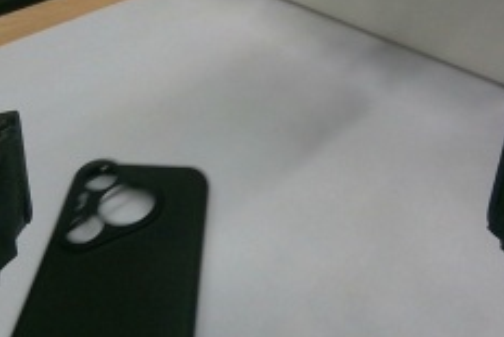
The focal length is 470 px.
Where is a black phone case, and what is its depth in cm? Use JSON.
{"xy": [114, 288], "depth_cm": 21.3}
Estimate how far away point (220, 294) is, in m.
0.221
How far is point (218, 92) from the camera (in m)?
0.349
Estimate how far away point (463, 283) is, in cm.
22.5
